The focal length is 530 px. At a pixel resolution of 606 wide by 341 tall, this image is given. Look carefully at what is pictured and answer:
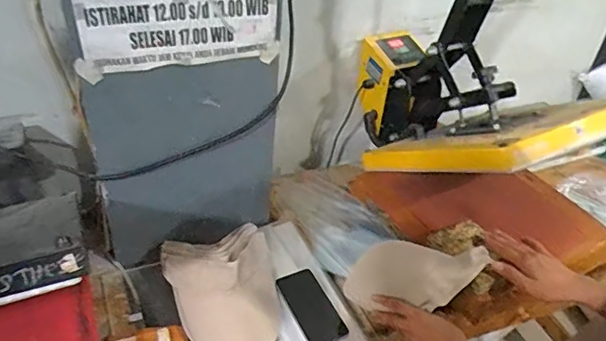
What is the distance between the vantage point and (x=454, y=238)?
985mm

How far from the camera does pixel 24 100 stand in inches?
42.62

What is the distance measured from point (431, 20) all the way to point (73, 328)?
100.5cm

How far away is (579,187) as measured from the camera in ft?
4.267

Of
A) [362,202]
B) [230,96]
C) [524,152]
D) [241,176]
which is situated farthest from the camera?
[362,202]

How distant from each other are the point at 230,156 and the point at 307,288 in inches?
11.67

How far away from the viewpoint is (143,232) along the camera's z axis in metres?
1.051

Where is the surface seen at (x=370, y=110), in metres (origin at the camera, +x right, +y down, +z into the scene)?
(0.155, -0.138, 1.223)

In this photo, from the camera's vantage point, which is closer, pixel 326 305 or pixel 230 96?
pixel 230 96

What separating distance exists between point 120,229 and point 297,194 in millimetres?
415

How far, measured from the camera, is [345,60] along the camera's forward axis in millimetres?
1226

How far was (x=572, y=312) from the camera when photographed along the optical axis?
1.470m

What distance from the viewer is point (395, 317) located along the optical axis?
3.020 ft

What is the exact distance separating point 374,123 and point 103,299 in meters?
0.688

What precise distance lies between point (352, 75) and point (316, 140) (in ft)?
0.644

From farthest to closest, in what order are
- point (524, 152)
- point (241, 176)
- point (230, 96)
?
point (241, 176) > point (230, 96) > point (524, 152)

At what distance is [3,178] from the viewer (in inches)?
37.73

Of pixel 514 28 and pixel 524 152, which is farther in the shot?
pixel 514 28

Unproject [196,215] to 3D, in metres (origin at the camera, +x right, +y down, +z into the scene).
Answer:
(-0.210, 0.089, 1.055)

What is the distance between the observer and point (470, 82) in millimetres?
1146

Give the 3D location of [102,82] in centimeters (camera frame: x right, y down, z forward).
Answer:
(-31.4, -13.8, 84.1)

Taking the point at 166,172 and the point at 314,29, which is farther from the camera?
the point at 314,29

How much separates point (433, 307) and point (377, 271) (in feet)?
0.369
